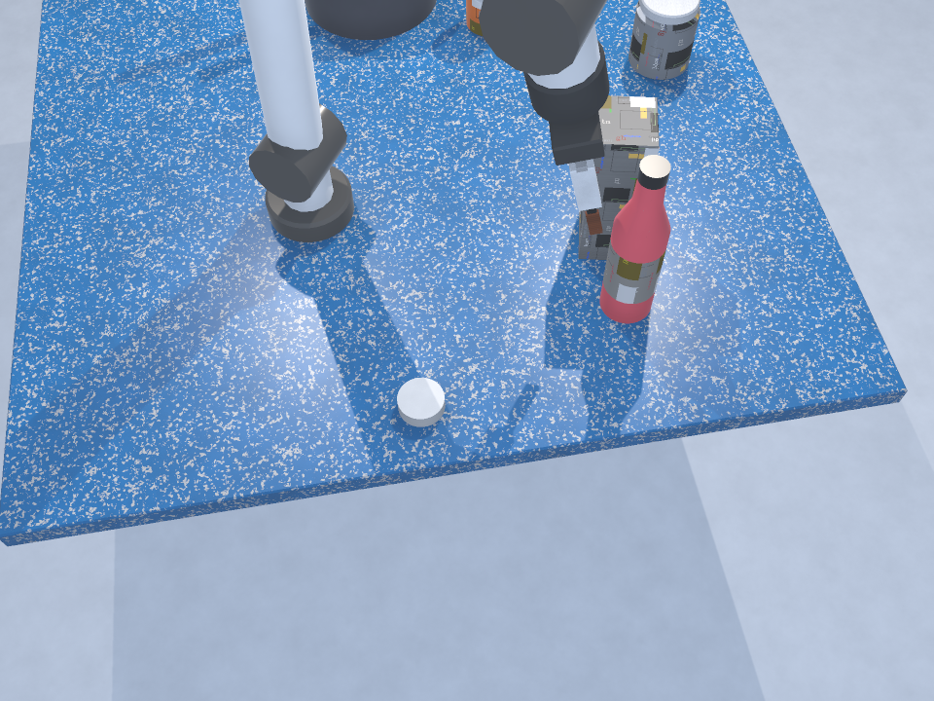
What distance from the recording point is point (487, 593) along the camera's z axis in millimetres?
1746

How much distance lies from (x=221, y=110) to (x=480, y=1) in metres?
0.658

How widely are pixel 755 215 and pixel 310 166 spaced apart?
1.782 ft

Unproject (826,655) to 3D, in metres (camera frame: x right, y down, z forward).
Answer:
(0.613, 0.520, 1.682)

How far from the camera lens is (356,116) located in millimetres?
1312

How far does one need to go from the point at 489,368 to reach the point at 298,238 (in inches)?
11.43

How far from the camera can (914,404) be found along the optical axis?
1.934 metres

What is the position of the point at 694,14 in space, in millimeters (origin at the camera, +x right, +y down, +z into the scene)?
(290, -429, 1259)

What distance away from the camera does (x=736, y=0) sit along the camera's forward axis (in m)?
2.563

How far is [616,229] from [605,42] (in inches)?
18.51

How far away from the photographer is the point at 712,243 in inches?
46.96

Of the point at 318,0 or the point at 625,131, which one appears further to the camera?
the point at 318,0

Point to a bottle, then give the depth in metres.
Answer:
(637,245), 1.015 metres

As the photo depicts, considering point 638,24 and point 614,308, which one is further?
point 638,24

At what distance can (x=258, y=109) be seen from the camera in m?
1.321

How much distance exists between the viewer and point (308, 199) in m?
1.163

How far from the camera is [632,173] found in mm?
1050

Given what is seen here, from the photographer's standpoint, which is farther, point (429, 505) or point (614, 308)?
point (429, 505)
